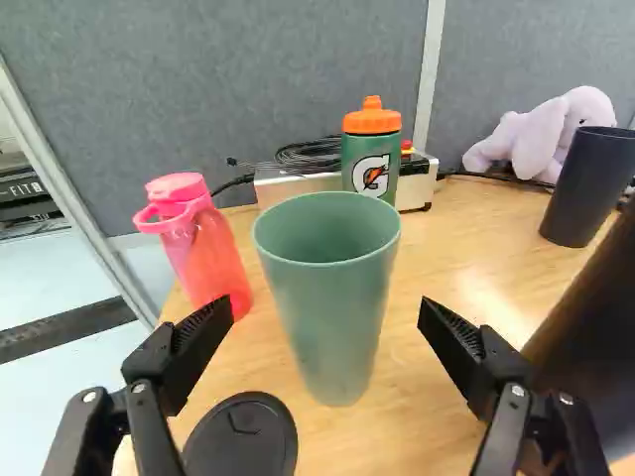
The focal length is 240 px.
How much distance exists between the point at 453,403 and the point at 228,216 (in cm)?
53.1

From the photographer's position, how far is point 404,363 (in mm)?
236

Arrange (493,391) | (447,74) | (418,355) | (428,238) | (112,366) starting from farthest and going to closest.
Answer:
1. (112,366)
2. (447,74)
3. (428,238)
4. (418,355)
5. (493,391)

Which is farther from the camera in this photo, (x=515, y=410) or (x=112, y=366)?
(x=112, y=366)

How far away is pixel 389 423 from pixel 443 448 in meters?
0.041

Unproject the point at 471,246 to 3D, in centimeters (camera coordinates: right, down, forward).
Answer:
(24.0, -0.2, 38.9)

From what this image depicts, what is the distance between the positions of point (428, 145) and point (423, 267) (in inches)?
17.43

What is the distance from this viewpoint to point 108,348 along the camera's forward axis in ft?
3.460

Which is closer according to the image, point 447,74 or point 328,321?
point 328,321

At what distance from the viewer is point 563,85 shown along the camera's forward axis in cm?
63.4

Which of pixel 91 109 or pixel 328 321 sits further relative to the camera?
pixel 91 109

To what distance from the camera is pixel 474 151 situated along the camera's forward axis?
642mm

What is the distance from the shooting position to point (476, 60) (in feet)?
1.819

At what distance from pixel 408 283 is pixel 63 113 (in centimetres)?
72.4

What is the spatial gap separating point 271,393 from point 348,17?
0.656 metres

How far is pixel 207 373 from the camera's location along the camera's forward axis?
241 mm

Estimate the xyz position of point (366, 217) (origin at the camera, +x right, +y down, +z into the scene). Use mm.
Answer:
(29, -22, 173)

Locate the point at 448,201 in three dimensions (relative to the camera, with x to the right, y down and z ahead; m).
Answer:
(0.274, -0.102, 0.528)

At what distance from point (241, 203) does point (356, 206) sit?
0.508m

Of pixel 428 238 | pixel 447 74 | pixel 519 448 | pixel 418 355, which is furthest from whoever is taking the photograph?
pixel 447 74

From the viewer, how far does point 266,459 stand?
0.177 meters

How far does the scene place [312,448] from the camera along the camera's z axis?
0.603 feet

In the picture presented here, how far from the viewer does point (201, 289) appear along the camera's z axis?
25.7cm
